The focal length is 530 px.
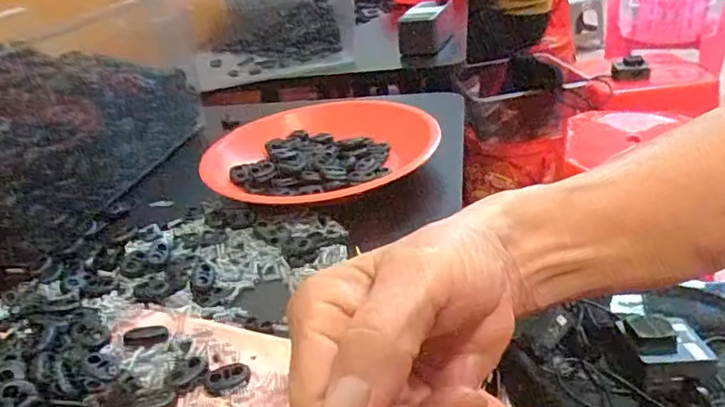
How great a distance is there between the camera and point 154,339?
0.282 meters

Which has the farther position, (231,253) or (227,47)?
(227,47)

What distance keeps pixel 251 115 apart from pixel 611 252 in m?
0.456

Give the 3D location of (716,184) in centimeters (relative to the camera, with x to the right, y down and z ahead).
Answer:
(17.8, -1.0, 27.0)

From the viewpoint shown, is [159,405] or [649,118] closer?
[159,405]

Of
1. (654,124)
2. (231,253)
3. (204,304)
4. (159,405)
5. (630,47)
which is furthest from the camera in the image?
(630,47)

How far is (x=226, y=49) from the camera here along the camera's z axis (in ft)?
2.932

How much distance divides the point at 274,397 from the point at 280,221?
15.2 cm

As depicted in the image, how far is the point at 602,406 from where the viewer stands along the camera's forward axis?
0.536 m

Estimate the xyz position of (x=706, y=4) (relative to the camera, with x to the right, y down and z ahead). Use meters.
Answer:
(1.347, -0.781, 2.097)

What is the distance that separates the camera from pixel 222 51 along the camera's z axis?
89.3 cm

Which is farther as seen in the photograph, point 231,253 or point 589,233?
point 231,253

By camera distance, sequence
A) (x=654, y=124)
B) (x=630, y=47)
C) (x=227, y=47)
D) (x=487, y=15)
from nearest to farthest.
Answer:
1. (x=227, y=47)
2. (x=654, y=124)
3. (x=487, y=15)
4. (x=630, y=47)

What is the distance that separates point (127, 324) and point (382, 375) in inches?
7.68

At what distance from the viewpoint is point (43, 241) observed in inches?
15.14

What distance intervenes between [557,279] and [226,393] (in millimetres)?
162

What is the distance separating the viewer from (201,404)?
24.9 centimetres

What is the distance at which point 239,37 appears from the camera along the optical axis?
0.898 metres

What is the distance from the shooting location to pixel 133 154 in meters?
0.472

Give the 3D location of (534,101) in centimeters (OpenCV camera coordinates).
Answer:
(43.2, -25.6, 133.9)

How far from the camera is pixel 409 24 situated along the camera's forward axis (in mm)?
728

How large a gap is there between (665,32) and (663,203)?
229.2 cm
